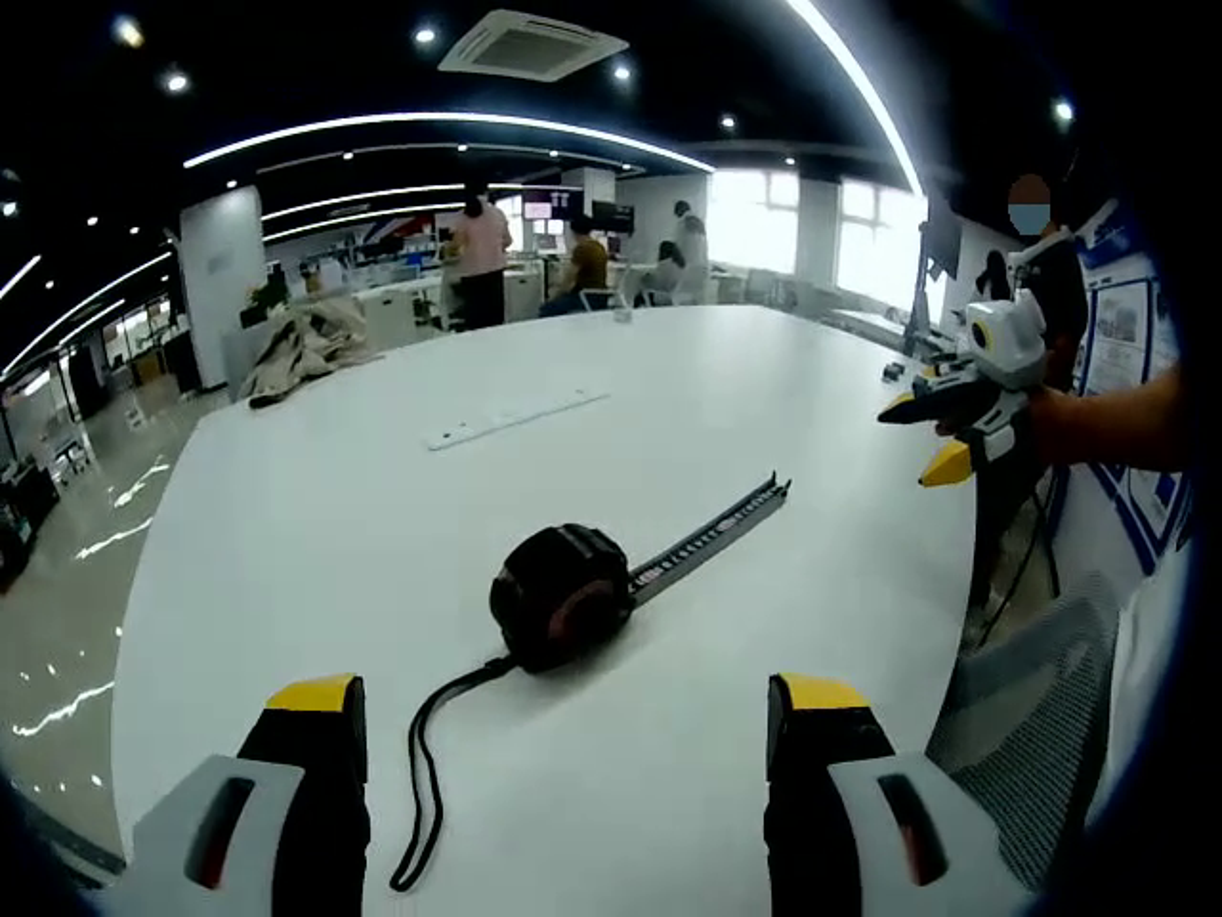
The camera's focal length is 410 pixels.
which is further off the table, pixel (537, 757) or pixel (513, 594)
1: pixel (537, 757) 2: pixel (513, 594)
2
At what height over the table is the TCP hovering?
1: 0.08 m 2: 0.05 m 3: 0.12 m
3
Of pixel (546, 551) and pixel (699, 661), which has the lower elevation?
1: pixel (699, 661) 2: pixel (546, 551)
1
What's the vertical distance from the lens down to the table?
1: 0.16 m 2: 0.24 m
2
